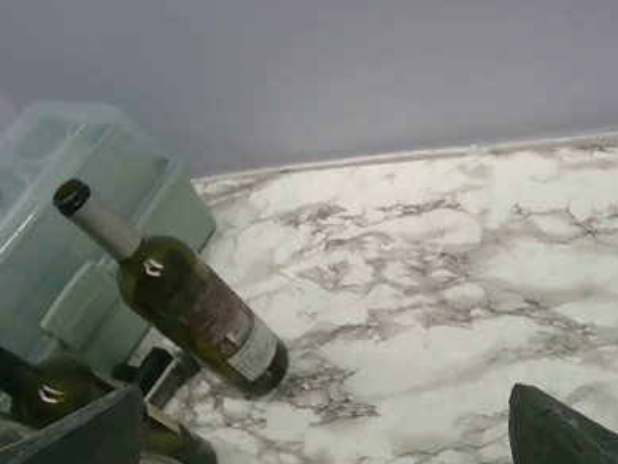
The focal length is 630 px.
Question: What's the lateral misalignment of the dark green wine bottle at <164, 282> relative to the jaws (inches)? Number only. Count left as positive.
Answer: 5.7

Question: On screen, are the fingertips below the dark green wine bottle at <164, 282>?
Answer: yes

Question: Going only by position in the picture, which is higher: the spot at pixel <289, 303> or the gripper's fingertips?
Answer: the spot at pixel <289, 303>

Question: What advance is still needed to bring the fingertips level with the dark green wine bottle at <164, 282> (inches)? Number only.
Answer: 10.9

